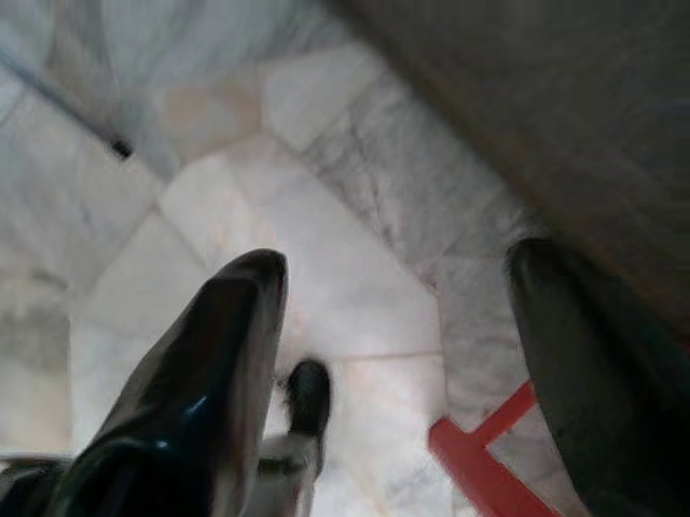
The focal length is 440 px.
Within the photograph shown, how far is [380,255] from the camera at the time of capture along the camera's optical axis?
0.740 m

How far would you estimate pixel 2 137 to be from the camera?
2.581ft

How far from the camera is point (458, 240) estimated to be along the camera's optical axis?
73.6 cm

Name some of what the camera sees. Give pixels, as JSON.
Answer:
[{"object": "red hanger", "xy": [485, 458]}]

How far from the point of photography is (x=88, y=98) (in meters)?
0.784

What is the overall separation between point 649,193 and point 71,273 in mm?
843

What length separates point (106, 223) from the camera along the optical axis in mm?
765

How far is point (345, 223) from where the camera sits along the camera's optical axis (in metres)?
0.746

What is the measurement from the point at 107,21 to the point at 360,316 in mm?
707

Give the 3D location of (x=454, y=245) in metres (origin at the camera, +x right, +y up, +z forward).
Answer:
(0.184, 0.018, 0.736)

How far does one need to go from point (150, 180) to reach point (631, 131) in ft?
2.323

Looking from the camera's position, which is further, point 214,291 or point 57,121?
point 57,121

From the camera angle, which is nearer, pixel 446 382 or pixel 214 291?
pixel 214 291

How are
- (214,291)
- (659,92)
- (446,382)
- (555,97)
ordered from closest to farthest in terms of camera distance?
1. (214,291)
2. (659,92)
3. (555,97)
4. (446,382)

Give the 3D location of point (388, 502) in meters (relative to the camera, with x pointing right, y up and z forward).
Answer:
(0.072, -0.406, 0.718)

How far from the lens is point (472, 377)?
0.721 meters

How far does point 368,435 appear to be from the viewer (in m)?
0.723

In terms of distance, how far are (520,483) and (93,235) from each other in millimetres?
758
